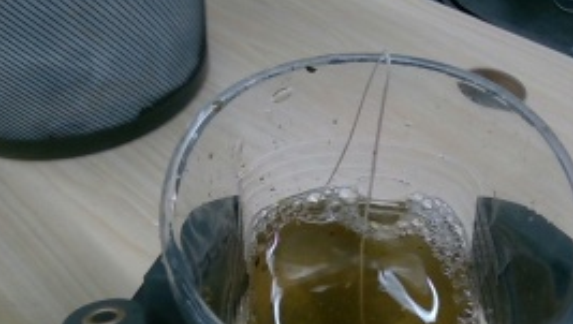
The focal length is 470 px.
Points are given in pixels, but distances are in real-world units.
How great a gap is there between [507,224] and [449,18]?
0.36 metres

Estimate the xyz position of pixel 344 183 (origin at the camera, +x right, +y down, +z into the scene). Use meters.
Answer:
(0.018, 0.007, 0.140)

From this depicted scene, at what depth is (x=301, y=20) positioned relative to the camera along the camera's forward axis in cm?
41.1

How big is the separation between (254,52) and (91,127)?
14.1cm

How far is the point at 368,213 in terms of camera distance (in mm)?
146

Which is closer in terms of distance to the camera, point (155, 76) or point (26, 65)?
point (26, 65)

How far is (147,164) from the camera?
29.1 centimetres

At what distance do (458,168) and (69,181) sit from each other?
0.784 ft

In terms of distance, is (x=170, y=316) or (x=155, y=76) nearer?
(x=170, y=316)

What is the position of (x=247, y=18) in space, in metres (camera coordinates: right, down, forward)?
(-0.032, -0.122, 0.412)

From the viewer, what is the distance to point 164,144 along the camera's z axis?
0.30 m

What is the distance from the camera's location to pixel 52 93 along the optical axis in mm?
274

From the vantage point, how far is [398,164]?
0.13 metres

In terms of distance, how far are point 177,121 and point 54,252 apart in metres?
0.11

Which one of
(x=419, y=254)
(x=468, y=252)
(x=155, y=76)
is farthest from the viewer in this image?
(x=155, y=76)

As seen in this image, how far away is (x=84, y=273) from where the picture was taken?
0.24 m

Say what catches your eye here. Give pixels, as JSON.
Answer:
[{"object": "clear plastic cup", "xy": [378, 264]}]

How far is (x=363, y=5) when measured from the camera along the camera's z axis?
0.43 metres
